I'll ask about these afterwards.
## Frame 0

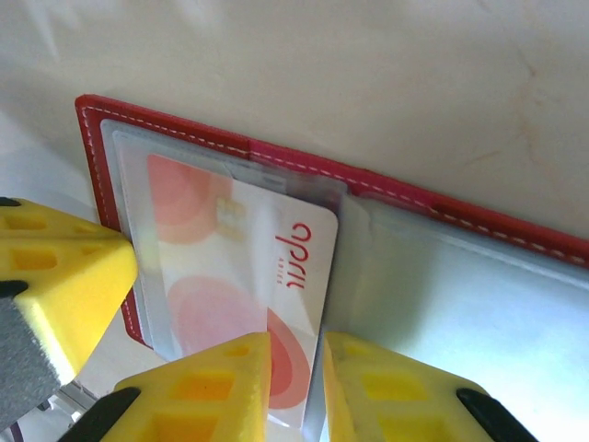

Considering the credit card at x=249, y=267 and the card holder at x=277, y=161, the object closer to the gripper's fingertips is the credit card.
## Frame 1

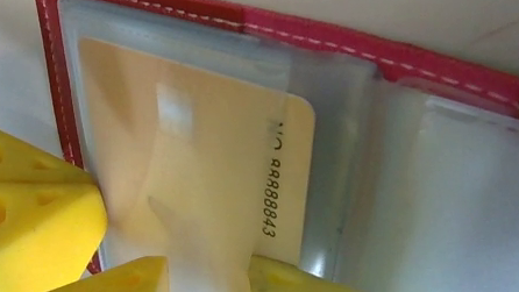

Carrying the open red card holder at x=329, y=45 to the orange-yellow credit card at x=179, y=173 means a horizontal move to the left in the frame.
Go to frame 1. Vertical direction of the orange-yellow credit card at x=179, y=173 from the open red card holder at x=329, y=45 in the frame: down
